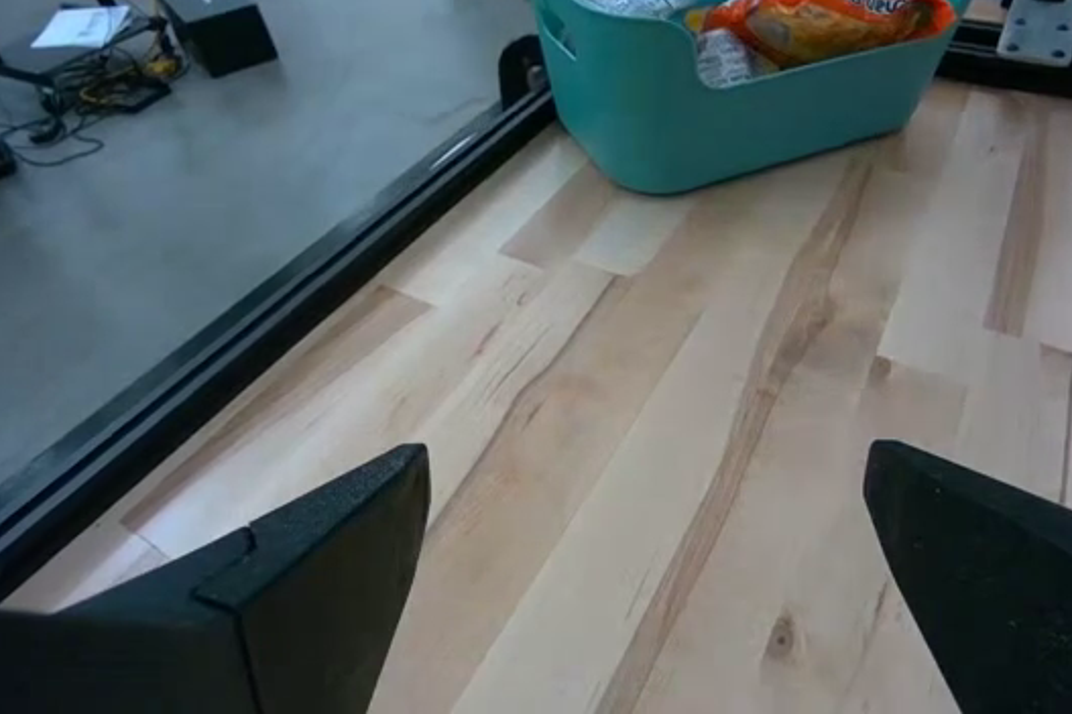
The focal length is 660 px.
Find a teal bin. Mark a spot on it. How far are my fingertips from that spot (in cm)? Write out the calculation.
Where the fingertips would meet: pixel (650, 469), depth ≈ 11.0 cm
Teal bin: pixel (672, 133), depth ≈ 38.2 cm
Ahead = object depth - fingertip depth = 38.2 - 11.0 = 27.2 cm
Right of the fingertips ≈ 3.8 cm
Down from the fingertips ≈ -14.7 cm
Distance = √(ahead² + right² + down²) = √(27.2² + 3.8² + (-14.7)²) = 31.2 cm
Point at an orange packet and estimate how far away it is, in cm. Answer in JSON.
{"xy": [808, 21], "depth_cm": 37.9}
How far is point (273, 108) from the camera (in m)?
2.451
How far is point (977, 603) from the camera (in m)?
0.081
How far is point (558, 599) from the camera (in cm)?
25.2
